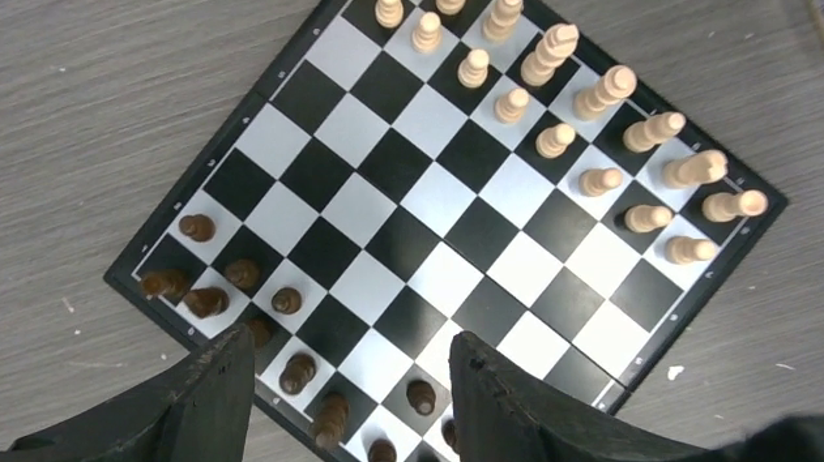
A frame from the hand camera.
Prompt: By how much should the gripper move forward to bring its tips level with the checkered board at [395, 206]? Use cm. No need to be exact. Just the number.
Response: 15

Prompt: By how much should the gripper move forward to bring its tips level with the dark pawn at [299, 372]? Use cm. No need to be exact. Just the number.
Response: 6

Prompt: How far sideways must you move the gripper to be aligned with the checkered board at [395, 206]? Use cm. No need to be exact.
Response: 2 to the right

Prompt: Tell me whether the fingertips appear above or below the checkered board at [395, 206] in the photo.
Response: below

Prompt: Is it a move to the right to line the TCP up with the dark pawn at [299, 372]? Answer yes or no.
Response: no

